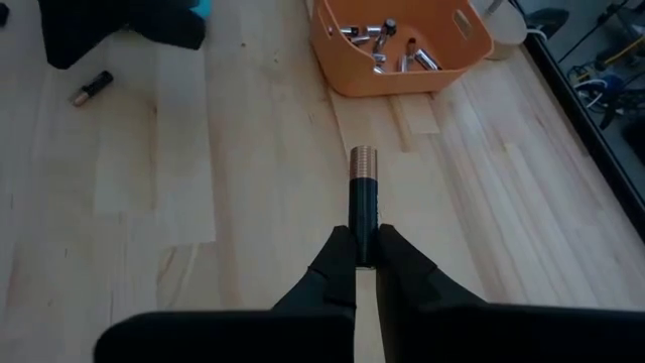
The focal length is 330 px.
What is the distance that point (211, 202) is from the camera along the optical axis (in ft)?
0.954

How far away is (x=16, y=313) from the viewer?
0.220 meters

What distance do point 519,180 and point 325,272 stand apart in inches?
16.49

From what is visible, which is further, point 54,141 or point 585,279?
point 585,279

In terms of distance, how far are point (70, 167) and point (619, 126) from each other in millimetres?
2692

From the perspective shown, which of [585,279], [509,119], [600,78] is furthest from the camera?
[600,78]

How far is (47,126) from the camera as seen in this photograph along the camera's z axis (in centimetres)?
27.9

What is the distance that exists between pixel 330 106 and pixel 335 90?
23 millimetres

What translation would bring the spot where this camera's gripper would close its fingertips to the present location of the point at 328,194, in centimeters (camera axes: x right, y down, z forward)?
(-0.8, -0.8, 21.8)

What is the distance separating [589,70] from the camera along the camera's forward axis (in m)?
2.031

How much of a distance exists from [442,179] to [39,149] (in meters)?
0.388

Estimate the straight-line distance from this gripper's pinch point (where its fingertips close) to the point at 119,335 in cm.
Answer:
8.0

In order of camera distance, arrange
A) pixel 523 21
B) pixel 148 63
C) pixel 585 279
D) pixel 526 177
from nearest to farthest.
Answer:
1. pixel 148 63
2. pixel 585 279
3. pixel 526 177
4. pixel 523 21

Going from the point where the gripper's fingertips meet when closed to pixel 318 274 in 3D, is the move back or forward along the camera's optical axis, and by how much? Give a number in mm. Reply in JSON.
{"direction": "back", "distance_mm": 38}

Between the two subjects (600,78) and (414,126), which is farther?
(600,78)

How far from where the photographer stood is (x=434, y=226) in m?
0.345

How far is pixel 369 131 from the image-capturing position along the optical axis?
37.8cm

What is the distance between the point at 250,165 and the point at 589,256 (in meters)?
0.407

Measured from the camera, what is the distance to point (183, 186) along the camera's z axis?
29.0 cm

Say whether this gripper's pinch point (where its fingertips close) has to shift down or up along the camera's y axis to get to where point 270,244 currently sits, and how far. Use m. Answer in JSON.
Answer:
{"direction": "down", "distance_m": 0.035}

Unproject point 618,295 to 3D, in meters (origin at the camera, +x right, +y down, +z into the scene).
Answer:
(0.336, 0.128, 0.373)

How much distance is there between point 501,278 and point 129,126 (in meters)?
0.395

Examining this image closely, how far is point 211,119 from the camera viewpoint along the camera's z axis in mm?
327

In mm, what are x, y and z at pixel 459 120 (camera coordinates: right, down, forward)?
(176, -83, 430)

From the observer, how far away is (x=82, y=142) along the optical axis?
282 millimetres

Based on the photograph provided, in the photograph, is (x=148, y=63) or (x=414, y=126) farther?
(x=414, y=126)

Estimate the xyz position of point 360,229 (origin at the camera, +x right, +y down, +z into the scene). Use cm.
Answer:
(1.1, 1.4, 10.2)
